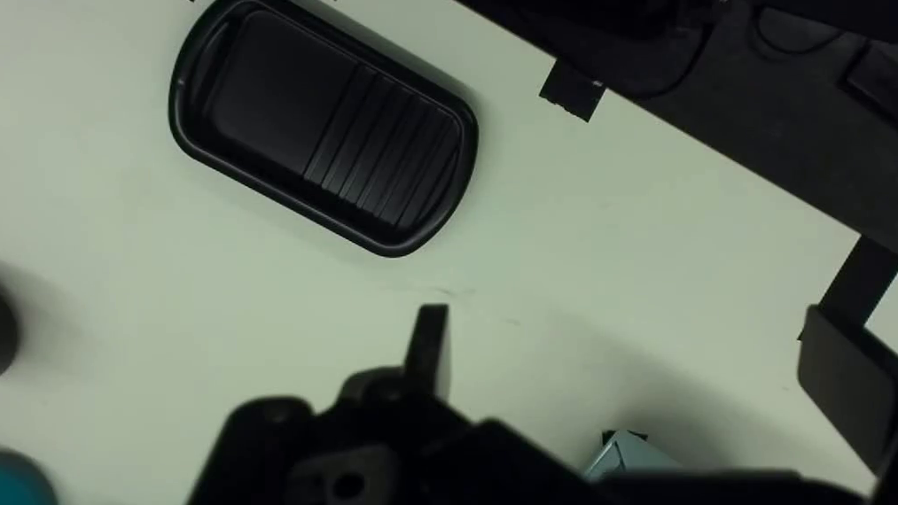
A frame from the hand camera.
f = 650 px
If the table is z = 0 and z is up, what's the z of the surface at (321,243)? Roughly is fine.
It's 0 cm up.
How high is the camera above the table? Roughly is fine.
The camera is at 59 cm.
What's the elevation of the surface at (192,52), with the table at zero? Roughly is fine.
Its height is 2 cm.
